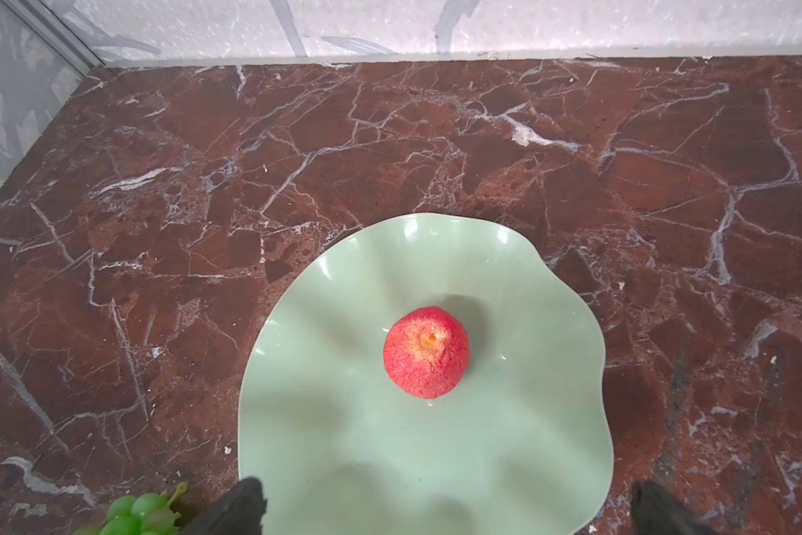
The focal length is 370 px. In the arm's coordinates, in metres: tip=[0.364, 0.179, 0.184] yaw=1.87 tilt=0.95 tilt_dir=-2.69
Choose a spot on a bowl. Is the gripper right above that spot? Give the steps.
Bowl: pixel (427, 500)
Going straight down, the gripper lands at: (489, 490)
Gap right in the image: about -0.042 m
Gap up in the image: about -0.005 m
Image right, in the arm's axes = (cos(yaw), sin(yaw)) = (cos(1.87), sin(1.87)) = (-0.295, 0.956)
Image up, in the arm's axes = (-sin(yaw), cos(yaw)) = (-0.956, -0.295)
Move = gap right * image right + gap up * image up = -0.042 * (-0.295, 0.956) + (-0.005) * (-0.956, -0.295) = (0.017, -0.039) m
Target = tip + move = (0.364, 0.179) + (0.017, -0.039) = (0.381, 0.140) m
Distance to move = sqrt(0.017^2 + (-0.039)^2) = 0.043 m
Lined up (within 0.02 m)? 0.043 >= 0.02, so no
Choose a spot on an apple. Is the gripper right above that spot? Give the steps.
Apple: pixel (427, 341)
Going straight down, the gripper lands at: (489, 490)
Gap right in the image: about -0.032 m
Gap up in the image: about 0.081 m
Image right, in the arm's axes = (cos(yaw), sin(yaw)) = (cos(1.87), sin(1.87)) = (-0.295, 0.956)
Image up, in the arm's axes = (-sin(yaw), cos(yaw)) = (-0.956, -0.295)
Move = gap right * image right + gap up * image up = -0.032 * (-0.295, 0.956) + 0.081 * (-0.956, -0.295) = (-0.068, -0.054) m
Target = tip + move = (0.364, 0.179) + (-0.068, -0.054) = (0.296, 0.125) m
Distance to move = sqrt((-0.068)^2 + (-0.054)^2) = 0.087 m
Lined up (within 0.02 m)? 0.087 >= 0.02, so no
